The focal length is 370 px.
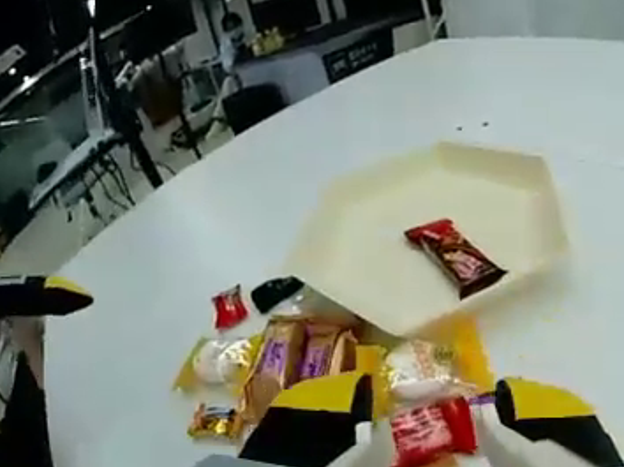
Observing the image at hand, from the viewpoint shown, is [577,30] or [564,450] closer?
[564,450]

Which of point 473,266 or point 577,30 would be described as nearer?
point 473,266

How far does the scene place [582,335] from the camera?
165mm

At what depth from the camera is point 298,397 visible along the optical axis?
0.307ft

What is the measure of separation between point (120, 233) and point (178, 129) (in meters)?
4.255

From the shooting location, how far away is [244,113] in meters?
2.639

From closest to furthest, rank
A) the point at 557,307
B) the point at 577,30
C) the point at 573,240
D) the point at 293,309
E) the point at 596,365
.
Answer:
the point at 596,365 < the point at 557,307 < the point at 573,240 < the point at 293,309 < the point at 577,30

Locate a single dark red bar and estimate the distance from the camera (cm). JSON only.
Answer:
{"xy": [453, 254], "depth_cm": 23.3}

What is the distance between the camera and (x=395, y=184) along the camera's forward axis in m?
0.349

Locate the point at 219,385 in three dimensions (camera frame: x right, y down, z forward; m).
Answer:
(-0.071, 0.105, 0.245)

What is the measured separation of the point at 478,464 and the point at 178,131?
188.37 inches

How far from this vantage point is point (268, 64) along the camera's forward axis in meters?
2.441

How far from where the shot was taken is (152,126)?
427.7 centimetres

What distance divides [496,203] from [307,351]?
189 mm

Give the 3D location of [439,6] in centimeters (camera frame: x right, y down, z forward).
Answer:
(80.5, -162.0, 217.0)

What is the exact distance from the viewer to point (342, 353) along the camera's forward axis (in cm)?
21.5

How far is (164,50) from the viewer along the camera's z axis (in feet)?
8.079
